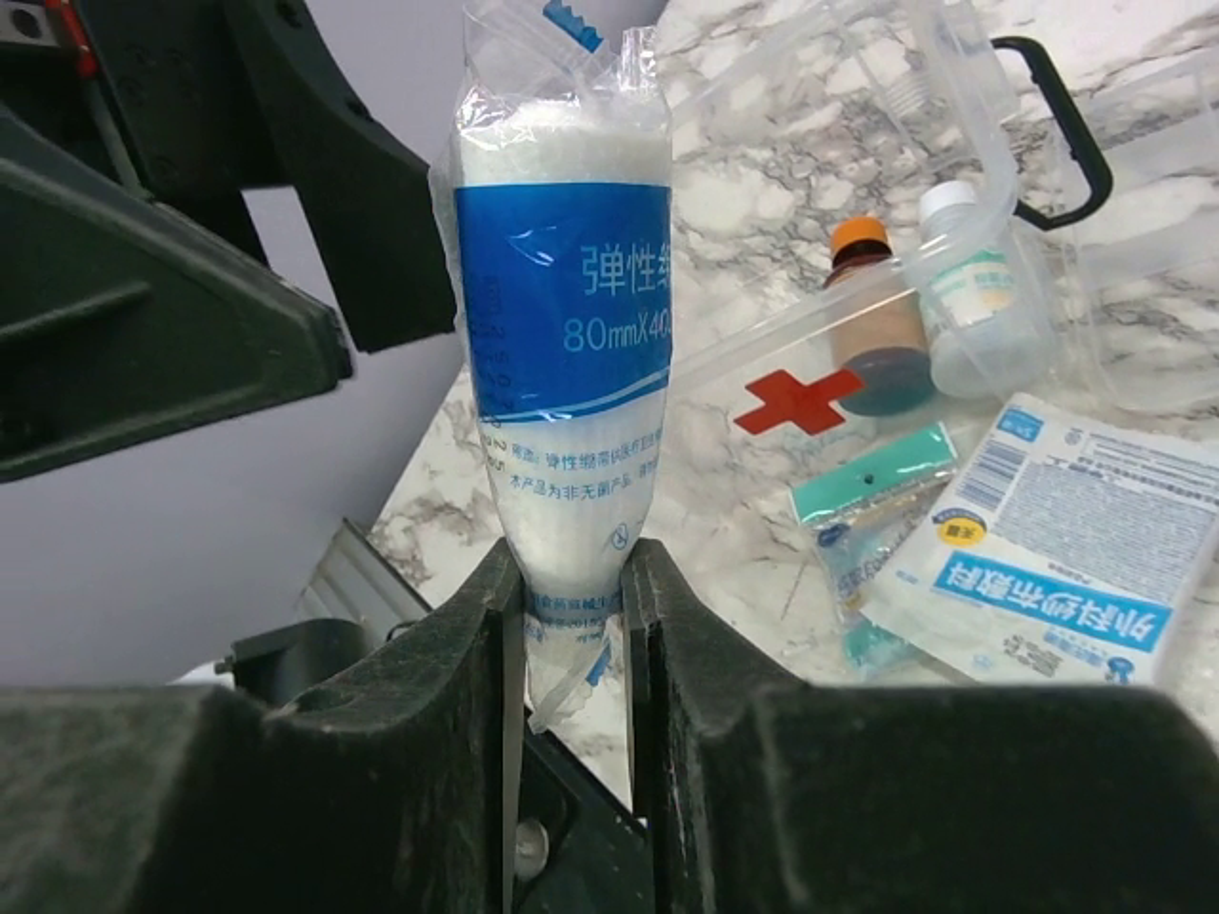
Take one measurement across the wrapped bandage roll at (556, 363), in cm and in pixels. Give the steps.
Actual span ≈ 3.3 cm
Endpoints: (469, 365), (669, 362)
Span in pixels = sqrt((669 - 469)^2 + (365 - 362)^2) = 200 px
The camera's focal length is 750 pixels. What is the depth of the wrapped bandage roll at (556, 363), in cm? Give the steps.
Depth = focal length * actual span / span in pixels = 750 * 3.3 / 200 = 12.4 cm
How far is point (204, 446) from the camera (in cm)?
58.9
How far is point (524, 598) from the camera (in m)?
0.132
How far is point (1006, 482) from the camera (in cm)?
29.1
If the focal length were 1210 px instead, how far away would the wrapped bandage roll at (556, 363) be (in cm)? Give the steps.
Depth = focal length * actual span / span in pixels = 1210 * 3.3 / 200 = 20.0 cm
